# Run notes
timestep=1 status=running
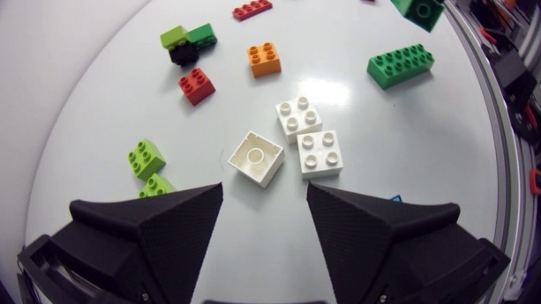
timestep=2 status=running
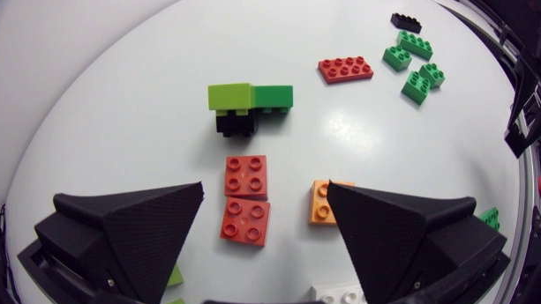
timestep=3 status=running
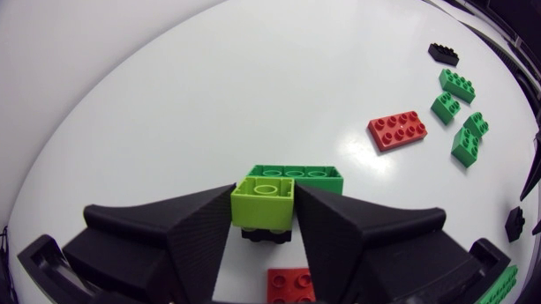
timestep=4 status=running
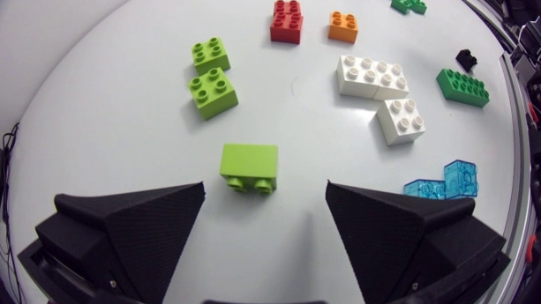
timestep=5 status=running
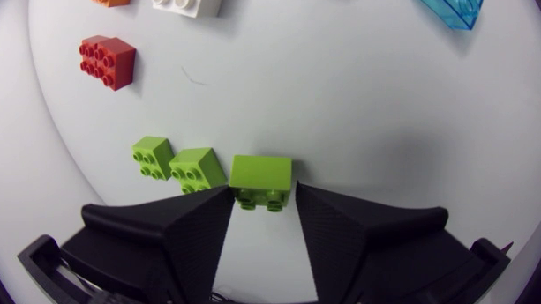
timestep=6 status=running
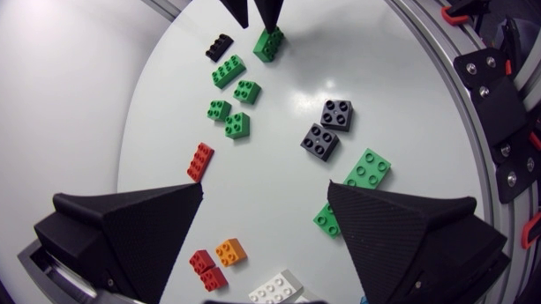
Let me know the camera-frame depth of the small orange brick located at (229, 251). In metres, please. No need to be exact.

About 0.24 m from the camera.

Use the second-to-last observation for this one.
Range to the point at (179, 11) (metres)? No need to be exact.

The point at (179, 11) sits about 0.07 m away.

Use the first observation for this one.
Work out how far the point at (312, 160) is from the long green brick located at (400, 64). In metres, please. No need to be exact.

Best guess: 0.14 m.

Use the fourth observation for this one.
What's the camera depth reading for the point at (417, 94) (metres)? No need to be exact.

I'd say 0.16 m.

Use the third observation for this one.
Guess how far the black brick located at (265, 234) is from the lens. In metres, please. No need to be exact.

It's 0.12 m away.

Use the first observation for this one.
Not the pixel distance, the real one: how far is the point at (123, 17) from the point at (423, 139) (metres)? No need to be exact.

Best guess: 0.80 m.

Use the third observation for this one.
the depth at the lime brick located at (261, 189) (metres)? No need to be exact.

I'd estimate 0.11 m.

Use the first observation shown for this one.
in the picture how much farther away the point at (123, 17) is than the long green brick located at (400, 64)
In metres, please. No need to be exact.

0.25 m farther.

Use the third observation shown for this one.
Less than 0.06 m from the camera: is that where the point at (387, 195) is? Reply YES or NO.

NO

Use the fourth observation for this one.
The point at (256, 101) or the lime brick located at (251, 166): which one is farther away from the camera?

The point at (256, 101) is the farther one.

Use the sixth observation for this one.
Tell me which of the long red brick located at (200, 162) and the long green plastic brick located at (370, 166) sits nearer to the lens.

Pretty sure it's the long green plastic brick.

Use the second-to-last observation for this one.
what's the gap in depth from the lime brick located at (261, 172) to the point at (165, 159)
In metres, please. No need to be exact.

I'd say 0.04 m.

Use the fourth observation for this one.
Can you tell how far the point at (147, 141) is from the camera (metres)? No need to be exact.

0.15 m.

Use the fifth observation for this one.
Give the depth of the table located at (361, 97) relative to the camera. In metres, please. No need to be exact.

Approximately 0.09 m.

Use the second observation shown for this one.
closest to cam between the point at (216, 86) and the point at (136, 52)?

I'd say the point at (216, 86).

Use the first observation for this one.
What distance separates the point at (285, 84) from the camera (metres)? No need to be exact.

Estimated at 0.20 m.

